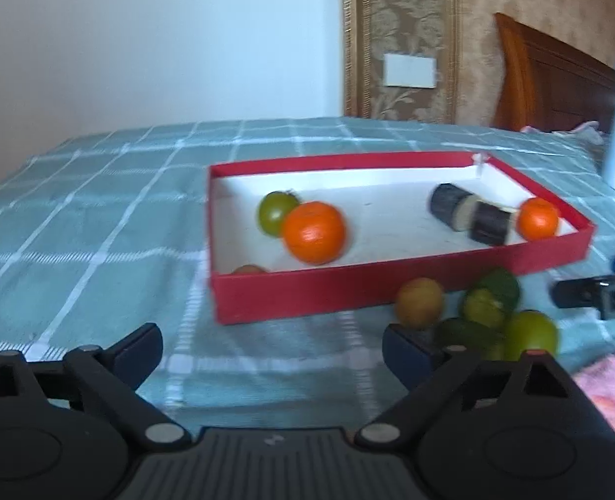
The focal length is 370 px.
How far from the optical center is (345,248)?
0.877ft

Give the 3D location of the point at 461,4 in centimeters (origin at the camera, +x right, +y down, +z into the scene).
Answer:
(49.8, -74.7, 88.4)

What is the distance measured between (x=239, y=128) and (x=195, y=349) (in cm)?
50.4

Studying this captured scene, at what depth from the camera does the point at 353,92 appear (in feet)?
2.842

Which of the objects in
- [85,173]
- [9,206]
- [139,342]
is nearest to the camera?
[139,342]

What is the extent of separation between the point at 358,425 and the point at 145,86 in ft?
2.862

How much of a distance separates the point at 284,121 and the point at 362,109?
13.14 inches

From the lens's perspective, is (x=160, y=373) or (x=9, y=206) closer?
(x=160, y=373)

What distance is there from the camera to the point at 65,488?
3.8 centimetres

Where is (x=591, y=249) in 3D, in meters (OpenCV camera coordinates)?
(0.276, 0.002, 0.278)

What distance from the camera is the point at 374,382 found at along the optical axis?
16.8cm

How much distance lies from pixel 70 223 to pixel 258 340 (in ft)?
0.780

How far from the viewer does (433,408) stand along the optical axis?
0.070 m

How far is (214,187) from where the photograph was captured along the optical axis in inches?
13.11

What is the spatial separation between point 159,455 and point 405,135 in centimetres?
61.6

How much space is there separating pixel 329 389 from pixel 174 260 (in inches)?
5.94

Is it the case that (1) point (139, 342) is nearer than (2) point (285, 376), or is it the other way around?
(1) point (139, 342)

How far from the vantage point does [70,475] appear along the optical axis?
42mm

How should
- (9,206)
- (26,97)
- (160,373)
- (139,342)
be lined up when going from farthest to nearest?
1. (26,97)
2. (9,206)
3. (160,373)
4. (139,342)

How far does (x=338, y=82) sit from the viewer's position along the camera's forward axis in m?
0.869

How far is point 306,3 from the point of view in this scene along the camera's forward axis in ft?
2.625

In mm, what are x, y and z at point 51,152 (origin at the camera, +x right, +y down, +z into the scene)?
(-448, -172, 520)

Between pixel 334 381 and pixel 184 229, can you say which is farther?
pixel 184 229
